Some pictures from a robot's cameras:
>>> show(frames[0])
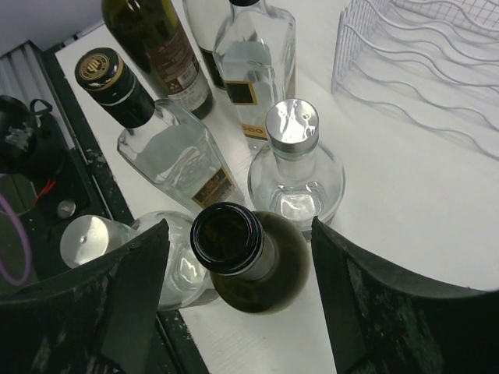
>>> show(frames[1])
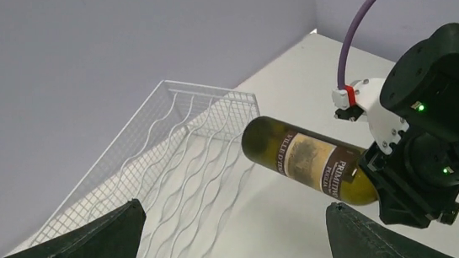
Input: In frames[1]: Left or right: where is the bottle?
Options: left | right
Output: right
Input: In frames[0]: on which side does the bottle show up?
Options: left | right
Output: left
